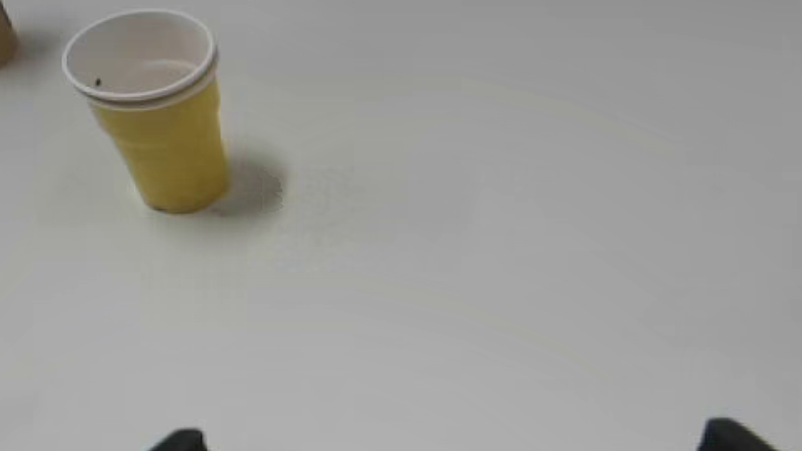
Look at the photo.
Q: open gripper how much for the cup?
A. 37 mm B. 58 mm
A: B
